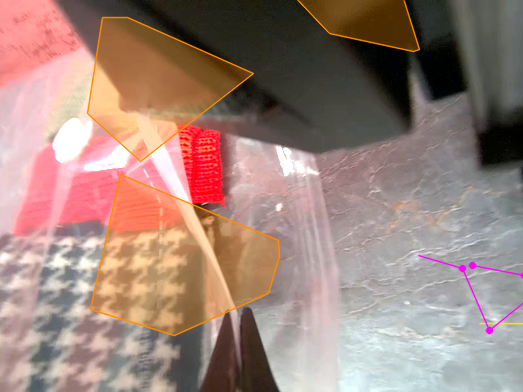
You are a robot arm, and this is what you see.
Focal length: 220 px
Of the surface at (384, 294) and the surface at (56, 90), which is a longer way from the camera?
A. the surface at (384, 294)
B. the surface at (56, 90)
B
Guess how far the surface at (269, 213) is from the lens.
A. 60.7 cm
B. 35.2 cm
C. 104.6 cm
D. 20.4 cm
D
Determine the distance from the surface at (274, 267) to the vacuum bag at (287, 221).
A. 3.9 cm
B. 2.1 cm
A
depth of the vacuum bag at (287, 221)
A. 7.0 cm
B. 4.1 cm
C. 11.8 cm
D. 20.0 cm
D
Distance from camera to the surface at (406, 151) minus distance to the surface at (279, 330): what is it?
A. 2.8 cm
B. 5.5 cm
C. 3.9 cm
A
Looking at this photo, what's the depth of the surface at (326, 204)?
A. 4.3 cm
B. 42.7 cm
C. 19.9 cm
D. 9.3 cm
C
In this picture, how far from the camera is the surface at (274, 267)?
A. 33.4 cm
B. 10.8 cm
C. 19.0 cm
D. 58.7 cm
C
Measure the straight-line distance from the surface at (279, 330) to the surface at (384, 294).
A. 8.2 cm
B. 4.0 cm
A
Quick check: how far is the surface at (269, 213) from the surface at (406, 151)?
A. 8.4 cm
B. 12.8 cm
B
